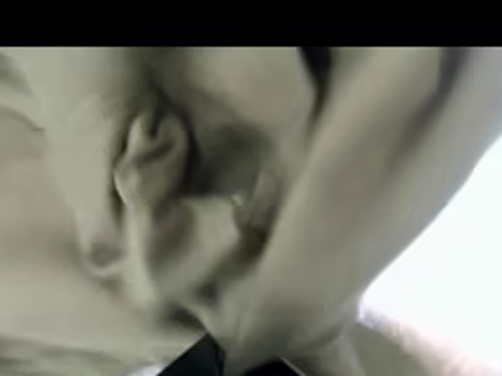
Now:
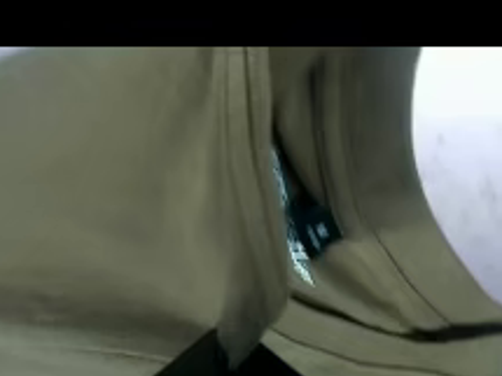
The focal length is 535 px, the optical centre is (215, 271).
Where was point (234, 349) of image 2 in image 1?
on the gripper
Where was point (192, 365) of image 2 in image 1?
on the gripper
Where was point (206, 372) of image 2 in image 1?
on the gripper
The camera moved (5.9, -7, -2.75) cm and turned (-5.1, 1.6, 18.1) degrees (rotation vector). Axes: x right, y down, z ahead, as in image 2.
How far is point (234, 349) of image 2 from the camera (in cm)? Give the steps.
Match in image 1: it moves with the camera, so can't triangulate
Depth by eye ≈ 14.9 cm
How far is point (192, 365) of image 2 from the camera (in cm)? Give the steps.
Match in image 1: it moves with the camera, so can't triangulate
Depth by eye ≈ 13.3 cm
